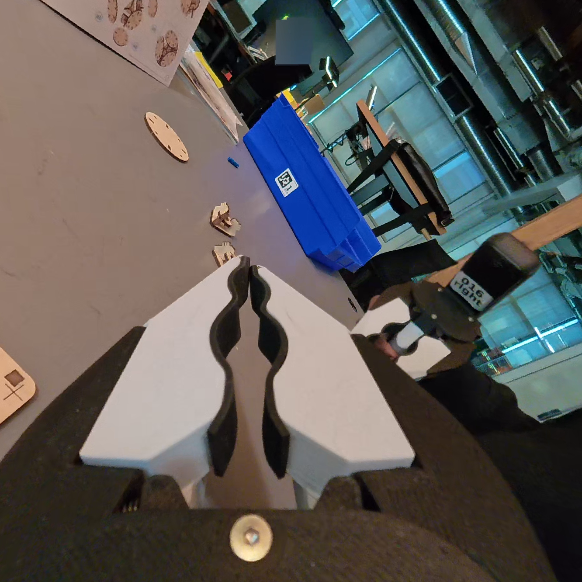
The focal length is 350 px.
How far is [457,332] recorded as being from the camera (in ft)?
1.15

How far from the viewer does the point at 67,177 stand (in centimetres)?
17.8

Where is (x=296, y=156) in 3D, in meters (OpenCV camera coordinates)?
(0.002, -0.226, 0.601)

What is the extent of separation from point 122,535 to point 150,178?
258mm

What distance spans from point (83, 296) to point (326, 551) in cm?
14.3

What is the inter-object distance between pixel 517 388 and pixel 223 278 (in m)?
4.24

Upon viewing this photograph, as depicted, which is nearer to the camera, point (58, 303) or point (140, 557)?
point (140, 557)

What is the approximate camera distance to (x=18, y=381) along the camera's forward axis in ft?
0.34

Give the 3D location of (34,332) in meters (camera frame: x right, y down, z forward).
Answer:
(-0.094, 0.015, 0.119)

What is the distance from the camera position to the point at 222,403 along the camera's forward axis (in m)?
0.07

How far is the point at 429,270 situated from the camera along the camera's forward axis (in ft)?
7.34

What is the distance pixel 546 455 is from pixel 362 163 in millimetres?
2067

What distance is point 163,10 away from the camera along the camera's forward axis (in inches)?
13.92

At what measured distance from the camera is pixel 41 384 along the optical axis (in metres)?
0.11

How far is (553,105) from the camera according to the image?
3.96 meters

